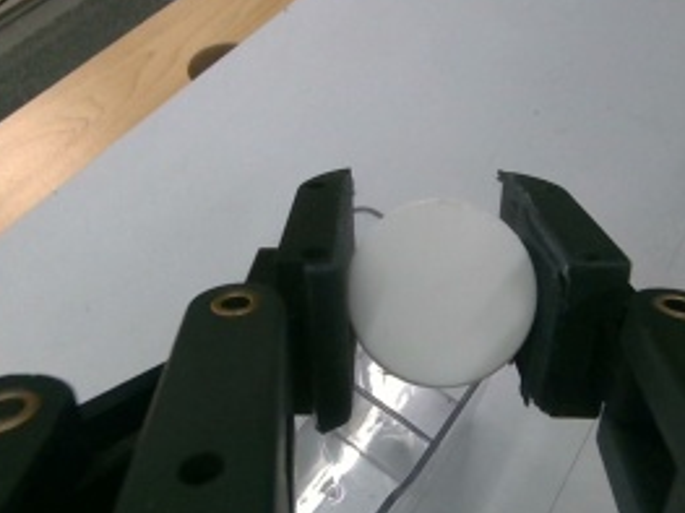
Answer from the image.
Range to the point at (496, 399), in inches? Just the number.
9.5
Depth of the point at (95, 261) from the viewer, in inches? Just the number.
11.6
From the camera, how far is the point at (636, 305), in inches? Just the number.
3.0
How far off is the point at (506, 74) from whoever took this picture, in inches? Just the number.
14.0
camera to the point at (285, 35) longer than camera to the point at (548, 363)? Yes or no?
yes
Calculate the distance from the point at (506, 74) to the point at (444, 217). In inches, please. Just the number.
11.6
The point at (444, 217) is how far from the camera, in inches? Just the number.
3.8
